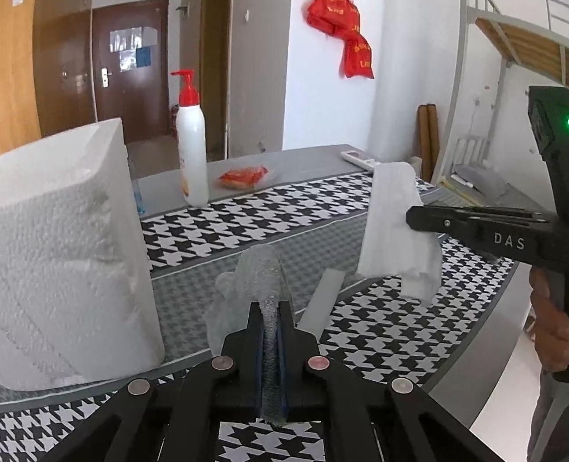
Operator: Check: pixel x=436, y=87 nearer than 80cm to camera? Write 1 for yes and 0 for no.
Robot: 0
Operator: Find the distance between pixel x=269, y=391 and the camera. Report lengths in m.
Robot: 0.085m, roughly.
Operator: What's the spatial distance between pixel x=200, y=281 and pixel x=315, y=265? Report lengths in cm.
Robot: ~12.6cm
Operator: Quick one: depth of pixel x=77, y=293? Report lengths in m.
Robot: Looks like 0.111m.
